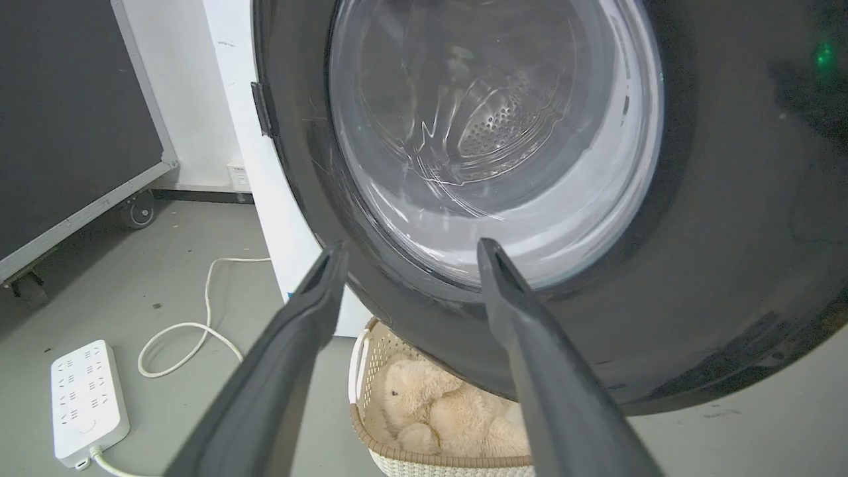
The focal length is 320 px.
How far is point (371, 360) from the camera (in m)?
0.50
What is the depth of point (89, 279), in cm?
82.4
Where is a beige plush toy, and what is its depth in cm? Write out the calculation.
Position in the image: (446, 416)
Edges: (382, 403), (507, 413)
Span in the image = √((507 − 382)² + (413 − 403)²) = 125 px
True span ≈ 17.7 cm
Depth = focal length × true span ÷ span in the image = 320 × 17.7 ÷ 125 = 45.3 cm
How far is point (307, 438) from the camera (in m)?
0.51
